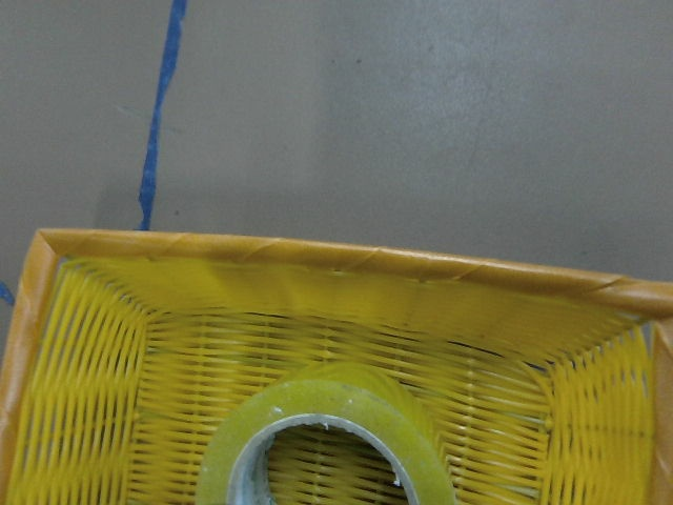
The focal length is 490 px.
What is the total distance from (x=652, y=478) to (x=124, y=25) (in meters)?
0.36

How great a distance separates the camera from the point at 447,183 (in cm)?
27.0

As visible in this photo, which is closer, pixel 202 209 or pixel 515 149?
pixel 515 149

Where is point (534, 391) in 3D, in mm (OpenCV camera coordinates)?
(98, 70, 243)

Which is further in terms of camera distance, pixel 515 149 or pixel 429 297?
pixel 515 149

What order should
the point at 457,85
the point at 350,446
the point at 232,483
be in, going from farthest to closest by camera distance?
the point at 457,85
the point at 350,446
the point at 232,483

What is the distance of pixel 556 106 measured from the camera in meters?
0.27

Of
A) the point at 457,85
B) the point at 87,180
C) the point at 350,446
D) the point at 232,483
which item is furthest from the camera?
the point at 87,180

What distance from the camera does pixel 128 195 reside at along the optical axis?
29.5cm

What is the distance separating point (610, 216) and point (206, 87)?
0.792ft

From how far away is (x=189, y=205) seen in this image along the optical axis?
0.29 metres

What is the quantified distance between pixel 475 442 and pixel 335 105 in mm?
198

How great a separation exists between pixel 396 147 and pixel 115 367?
0.638 feet

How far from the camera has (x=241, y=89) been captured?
0.961 feet

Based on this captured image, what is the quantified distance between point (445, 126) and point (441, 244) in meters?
0.07

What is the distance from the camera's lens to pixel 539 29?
273 mm

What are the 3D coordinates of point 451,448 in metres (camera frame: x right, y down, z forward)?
(0.058, 0.100, 0.246)

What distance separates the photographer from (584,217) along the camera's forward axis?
0.851ft

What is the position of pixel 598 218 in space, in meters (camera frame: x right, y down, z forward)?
(0.139, -0.017, 0.258)

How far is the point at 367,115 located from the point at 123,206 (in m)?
0.16

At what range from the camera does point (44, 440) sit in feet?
0.75

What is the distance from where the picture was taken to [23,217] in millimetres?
304

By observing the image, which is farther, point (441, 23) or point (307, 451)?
point (441, 23)
